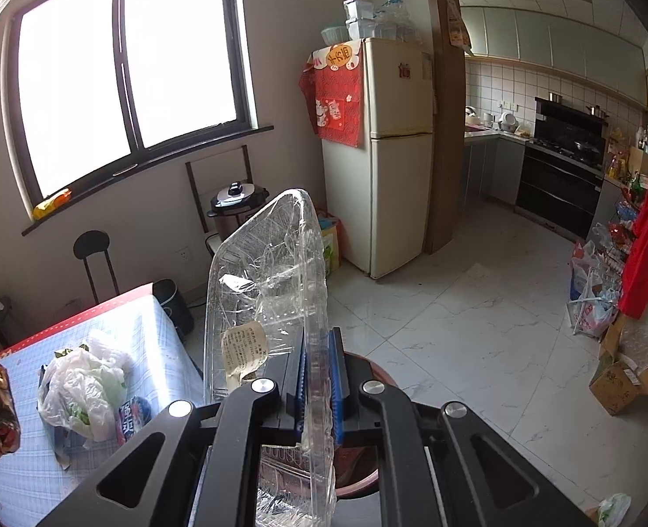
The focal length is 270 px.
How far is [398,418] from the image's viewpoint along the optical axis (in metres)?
0.062

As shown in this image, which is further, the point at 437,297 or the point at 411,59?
the point at 437,297

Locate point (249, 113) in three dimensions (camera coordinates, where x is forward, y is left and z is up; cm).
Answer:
(139.9, 43.8, 89.7)

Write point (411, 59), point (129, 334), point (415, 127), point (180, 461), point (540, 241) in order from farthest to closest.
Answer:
point (540, 241), point (415, 127), point (411, 59), point (129, 334), point (180, 461)

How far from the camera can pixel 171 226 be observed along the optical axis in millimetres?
1334

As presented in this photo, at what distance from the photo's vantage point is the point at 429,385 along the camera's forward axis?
3.481 ft

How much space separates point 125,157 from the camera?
1.087 metres

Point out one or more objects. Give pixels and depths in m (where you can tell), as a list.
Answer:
- blue wrapper [134,416]: 0.281 m
- white plastic bag [86,386]
- terracotta bin [362,465]: 0.454 m
- fridge [380,157]: 1.214 m
- clear plastic clamshell container [270,298]

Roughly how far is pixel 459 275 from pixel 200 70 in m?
2.067

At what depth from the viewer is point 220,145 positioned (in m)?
1.304

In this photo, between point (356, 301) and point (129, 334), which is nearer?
point (129, 334)

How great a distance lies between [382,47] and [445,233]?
1.376 metres

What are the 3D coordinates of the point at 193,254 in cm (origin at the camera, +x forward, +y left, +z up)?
(149.6, 78.7, 5.3)

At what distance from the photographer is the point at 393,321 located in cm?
139.5

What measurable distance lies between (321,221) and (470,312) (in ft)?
3.501

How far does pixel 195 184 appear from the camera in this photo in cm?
131.6

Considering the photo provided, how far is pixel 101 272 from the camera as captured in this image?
44.49 inches

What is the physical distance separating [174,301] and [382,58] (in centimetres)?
158.8
